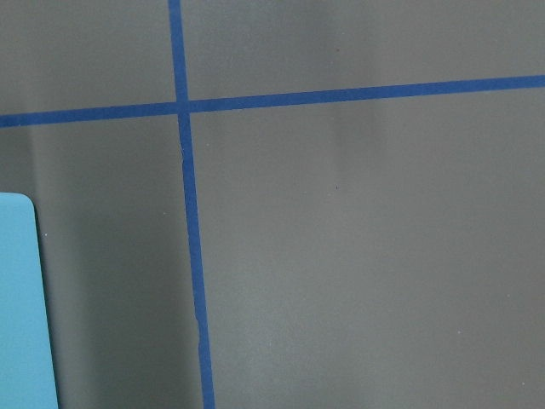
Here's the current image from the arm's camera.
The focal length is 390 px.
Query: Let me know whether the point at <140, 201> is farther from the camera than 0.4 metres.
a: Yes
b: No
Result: b
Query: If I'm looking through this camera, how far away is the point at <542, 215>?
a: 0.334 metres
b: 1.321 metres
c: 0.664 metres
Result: a
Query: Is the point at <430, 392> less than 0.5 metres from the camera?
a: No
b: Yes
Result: b
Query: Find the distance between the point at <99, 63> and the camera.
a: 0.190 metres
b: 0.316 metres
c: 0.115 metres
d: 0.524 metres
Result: b
